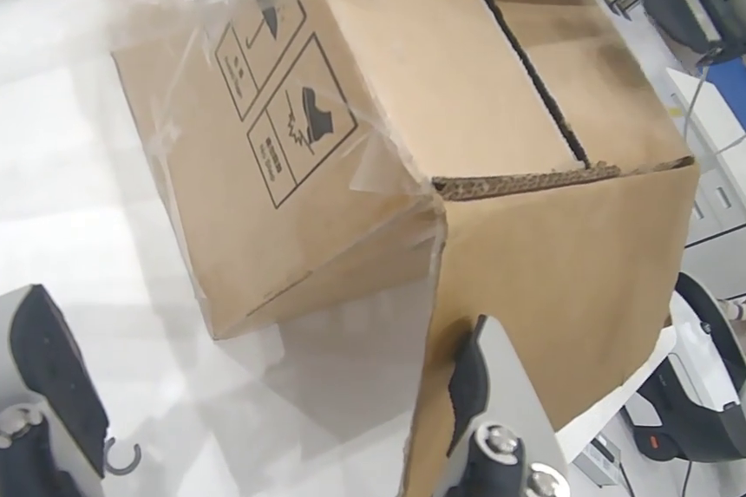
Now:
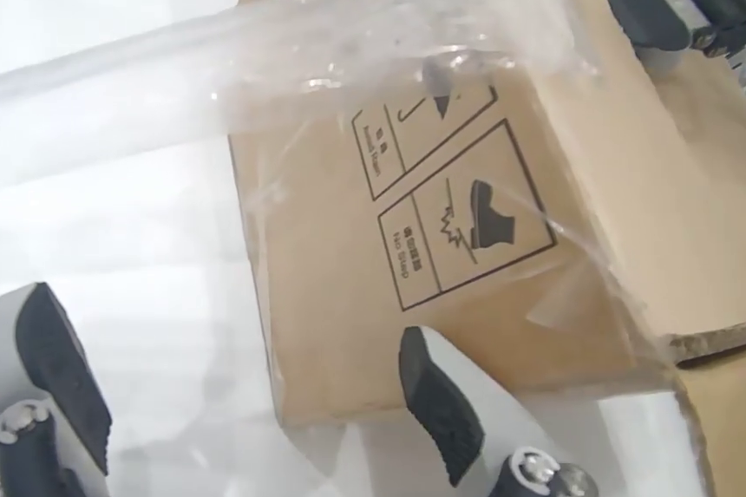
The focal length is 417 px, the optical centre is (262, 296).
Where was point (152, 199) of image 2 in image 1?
[62, 154]
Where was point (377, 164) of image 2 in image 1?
[239, 88]
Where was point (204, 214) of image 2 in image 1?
[114, 163]
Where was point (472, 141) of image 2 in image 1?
[297, 55]
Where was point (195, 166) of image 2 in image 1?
[99, 120]
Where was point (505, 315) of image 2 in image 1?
[336, 190]
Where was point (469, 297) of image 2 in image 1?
[314, 183]
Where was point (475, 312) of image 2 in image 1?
[319, 194]
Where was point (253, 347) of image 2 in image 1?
[177, 276]
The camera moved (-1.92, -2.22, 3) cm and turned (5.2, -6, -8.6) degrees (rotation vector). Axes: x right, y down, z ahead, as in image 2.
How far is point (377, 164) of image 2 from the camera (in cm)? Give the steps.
In image 1: (239, 88)
Lens distortion: small
Corrected for the turn = (239, 88) rotated by (-5.2, 6, 8.6) degrees = (310, 135)
Disparity in x = 310 - 377 = -67 px
Pixels from centre = 310 - 262 = 48 px
Depth = (focal length × move right - pixels from centre × move ahead) / disparity = (417 × (-1.92) - 48 × 3) / (-67) = (-800.64 - 144) / (-67) = -944.64 / (-67) = 14.1 cm
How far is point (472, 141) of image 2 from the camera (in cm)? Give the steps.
In image 1: (297, 55)
Lens distortion: small
Corrected for the turn = (297, 55) rotated by (-5.2, 6, 8.6) degrees = (371, 110)
Disparity in x = 371 - 472 = -101 px
Pixels from centre = 371 - 262 = 109 px
Depth = (focal length × move right - pixels from centre × move ahead) / disparity = (417 × (-1.92) - 109 × 3) / (-101) = (-800.64 - 327) / (-101) = -1127.64 / (-101) = 11.2 cm
